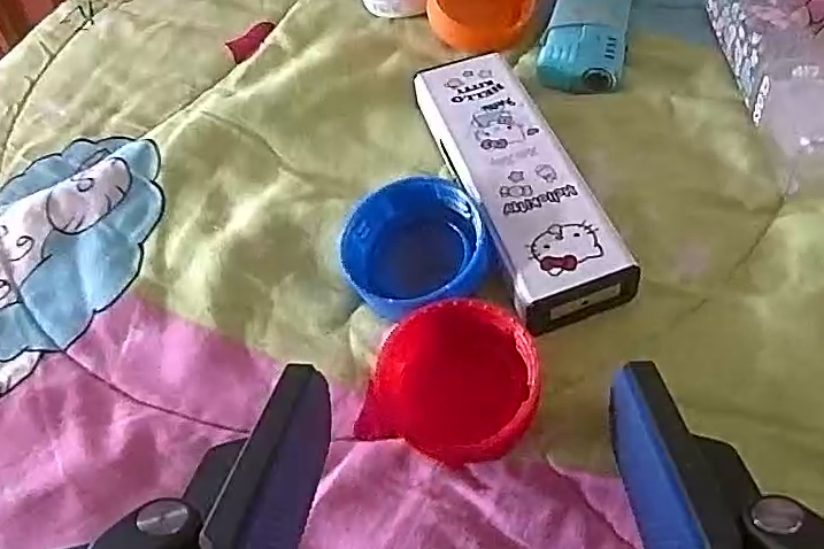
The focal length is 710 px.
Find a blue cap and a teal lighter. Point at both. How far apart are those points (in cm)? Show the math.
Blue cap: pixel (410, 245), depth ≈ 15.5 cm
Teal lighter: pixel (591, 8), depth ≈ 19.4 cm
Gap across the image ≈ 8.0 cm
Depth gap = 19.4 - 15.5 = 3.9 cm
Distance = sqrt(gap across the image^2 + depth gap^2) = sqrt(8.0^2 + 3.9^2) = 8.9 cm
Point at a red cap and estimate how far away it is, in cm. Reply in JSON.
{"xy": [457, 381], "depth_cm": 12.1}
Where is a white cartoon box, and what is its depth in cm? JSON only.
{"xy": [529, 177], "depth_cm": 15.6}
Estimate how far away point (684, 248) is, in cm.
15.3
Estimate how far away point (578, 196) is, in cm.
15.2
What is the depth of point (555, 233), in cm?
14.5
